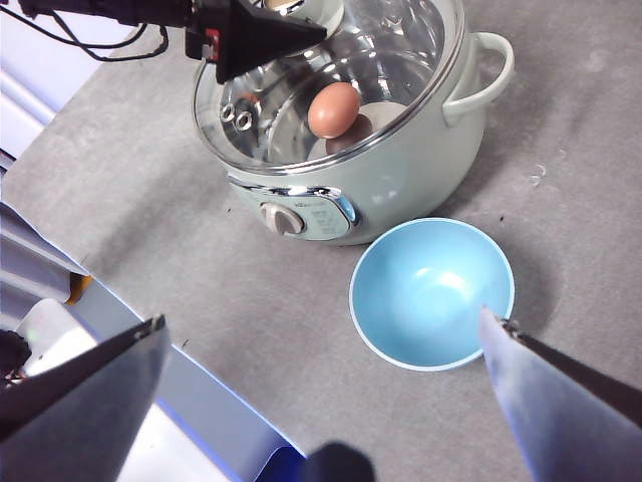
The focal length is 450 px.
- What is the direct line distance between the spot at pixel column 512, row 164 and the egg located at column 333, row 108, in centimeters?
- 17.2cm.
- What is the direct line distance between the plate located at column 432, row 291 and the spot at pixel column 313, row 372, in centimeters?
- 12.5cm.
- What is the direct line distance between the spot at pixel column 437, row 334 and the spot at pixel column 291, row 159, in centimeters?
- 22.6cm.
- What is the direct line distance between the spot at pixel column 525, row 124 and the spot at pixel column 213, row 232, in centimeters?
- 34.8cm.
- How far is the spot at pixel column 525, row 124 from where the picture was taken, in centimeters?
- 43.3cm.
